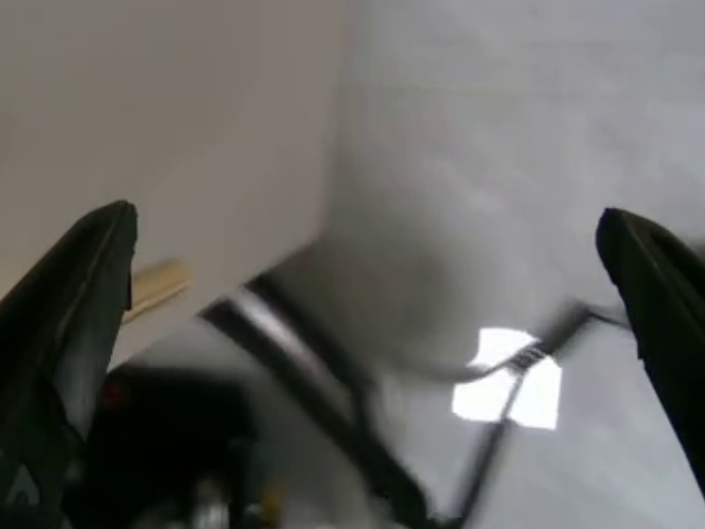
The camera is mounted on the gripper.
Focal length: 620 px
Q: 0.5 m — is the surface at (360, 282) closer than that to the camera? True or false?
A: false
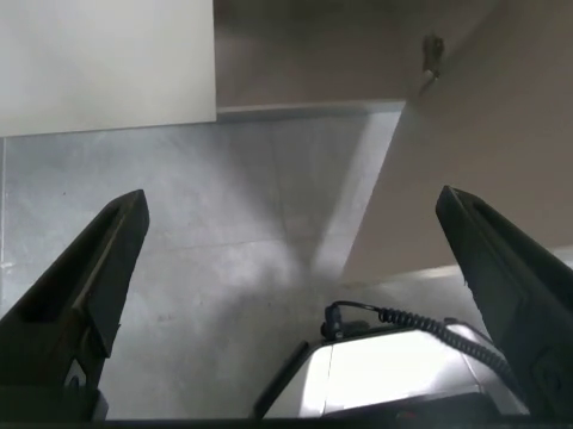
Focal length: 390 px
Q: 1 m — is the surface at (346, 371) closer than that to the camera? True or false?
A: true
